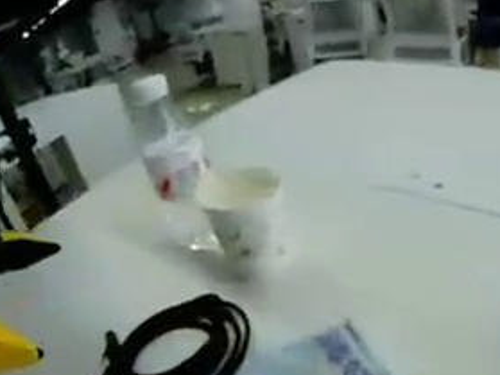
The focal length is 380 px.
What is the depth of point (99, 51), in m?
4.35
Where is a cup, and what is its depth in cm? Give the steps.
Location: (235, 192)
Edges: (236, 169), (249, 274)
Size in pixels = sqrt((249 - 236)**2 + (274 - 169)**2) = 106 px
Physical size ~ 9.2 cm
Distance from the camera = focal length * physical size / size in pixels = 380 * 9.2 / 106 = 33.0 cm
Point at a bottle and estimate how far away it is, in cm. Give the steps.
Location: (172, 148)
Edges: (148, 172), (203, 154)
Size in pixels = sqrt((203 - 148)**2 + (172 - 154)**2) = 58 px
Physical size ~ 5.3 cm
Distance from the camera = focal length * physical size / size in pixels = 380 * 5.3 / 58 = 34.7 cm
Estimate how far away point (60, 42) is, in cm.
404.4
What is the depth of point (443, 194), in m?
0.37
